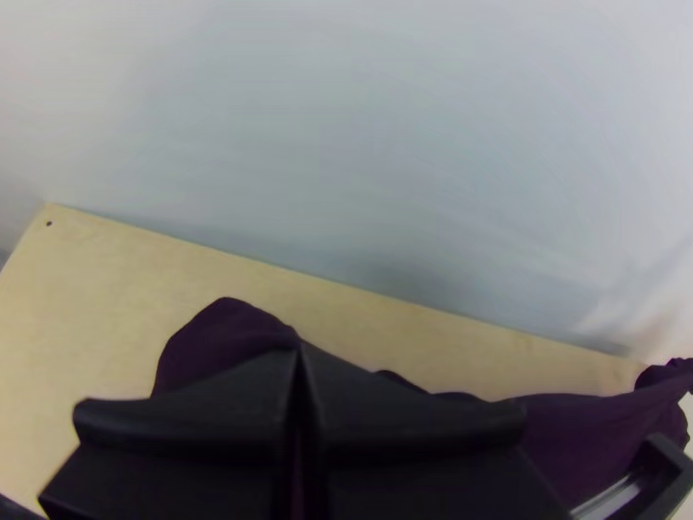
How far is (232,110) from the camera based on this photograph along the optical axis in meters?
0.205

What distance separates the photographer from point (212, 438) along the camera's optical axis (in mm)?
35

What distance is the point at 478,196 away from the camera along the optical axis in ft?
0.881

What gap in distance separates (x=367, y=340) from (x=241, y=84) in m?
0.233

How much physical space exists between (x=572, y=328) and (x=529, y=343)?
0.158 m

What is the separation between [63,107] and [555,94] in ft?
1.269

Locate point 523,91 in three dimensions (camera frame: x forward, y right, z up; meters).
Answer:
(0.191, 0.130, 0.118)

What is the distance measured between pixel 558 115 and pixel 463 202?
11.6 centimetres

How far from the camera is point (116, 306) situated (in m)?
0.224

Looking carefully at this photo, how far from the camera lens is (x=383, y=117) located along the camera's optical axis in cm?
21.5

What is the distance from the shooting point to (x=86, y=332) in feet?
0.659

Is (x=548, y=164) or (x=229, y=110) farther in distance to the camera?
(x=548, y=164)

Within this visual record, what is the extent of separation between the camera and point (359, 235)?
304 millimetres

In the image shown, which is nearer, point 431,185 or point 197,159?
point 197,159

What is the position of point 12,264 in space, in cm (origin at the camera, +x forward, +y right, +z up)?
(19.5, -31.3, -0.2)

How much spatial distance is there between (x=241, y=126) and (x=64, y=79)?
158 mm

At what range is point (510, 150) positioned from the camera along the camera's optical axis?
0.231 metres

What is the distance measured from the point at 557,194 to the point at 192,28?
0.319m

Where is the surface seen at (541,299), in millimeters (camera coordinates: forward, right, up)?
(385, 261, -49)

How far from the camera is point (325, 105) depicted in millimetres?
207
